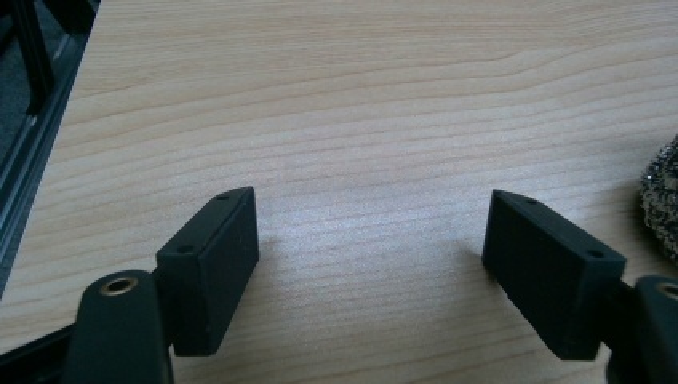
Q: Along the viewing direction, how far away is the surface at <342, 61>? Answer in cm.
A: Depth: 14.9 cm.
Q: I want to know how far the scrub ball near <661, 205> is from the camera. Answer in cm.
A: It's roughly 10.4 cm from the lens.
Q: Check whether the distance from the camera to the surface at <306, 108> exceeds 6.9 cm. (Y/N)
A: Y
